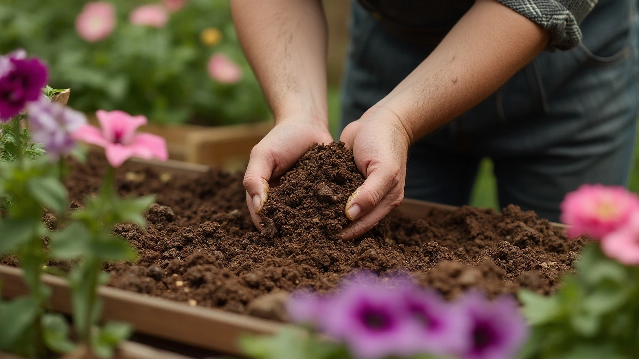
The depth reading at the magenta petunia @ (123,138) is 70 cm.
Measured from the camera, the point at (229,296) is 79 cm away.
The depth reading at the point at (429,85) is 97 cm.
